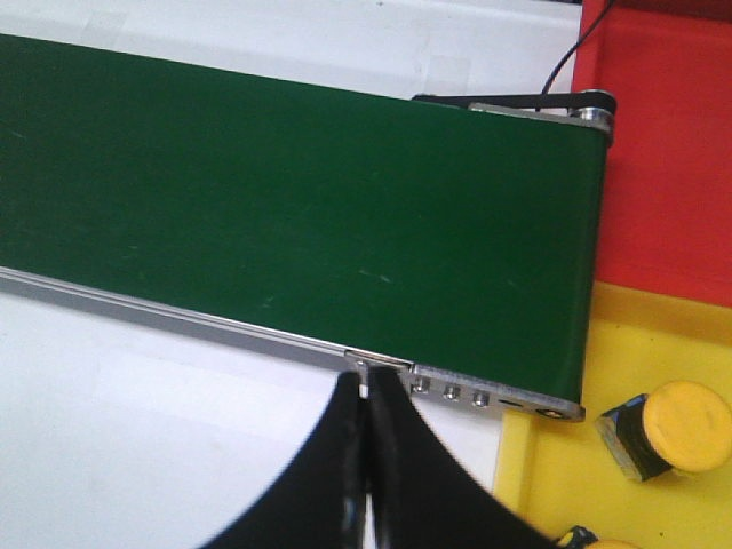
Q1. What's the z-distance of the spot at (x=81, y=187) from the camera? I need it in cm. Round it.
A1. 32

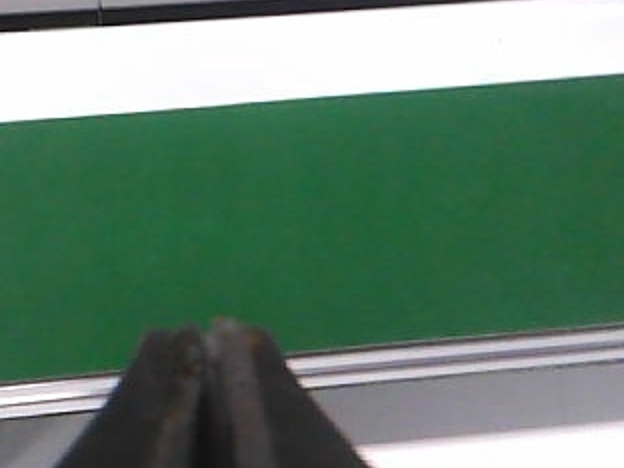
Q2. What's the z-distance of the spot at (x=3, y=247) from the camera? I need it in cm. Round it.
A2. 40

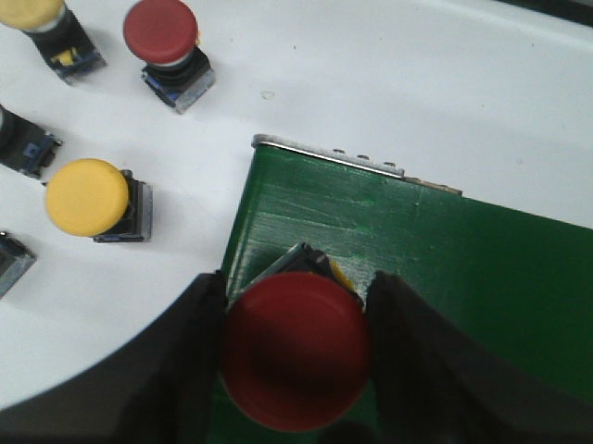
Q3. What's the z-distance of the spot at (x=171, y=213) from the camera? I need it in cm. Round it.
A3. 29

